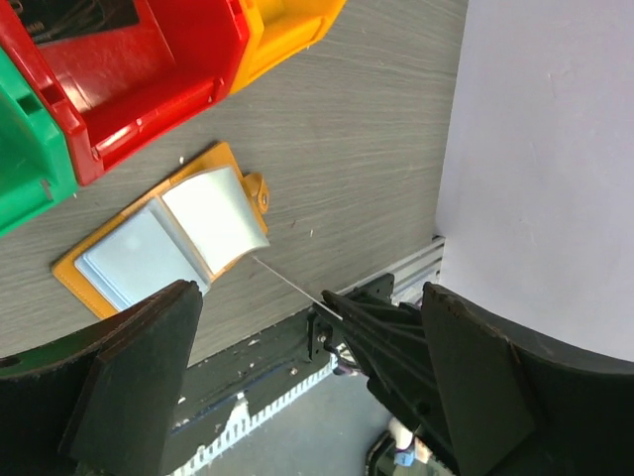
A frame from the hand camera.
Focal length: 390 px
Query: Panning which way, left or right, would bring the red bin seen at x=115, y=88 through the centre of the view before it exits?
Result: left
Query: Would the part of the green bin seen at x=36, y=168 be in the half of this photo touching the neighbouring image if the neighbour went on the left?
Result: yes
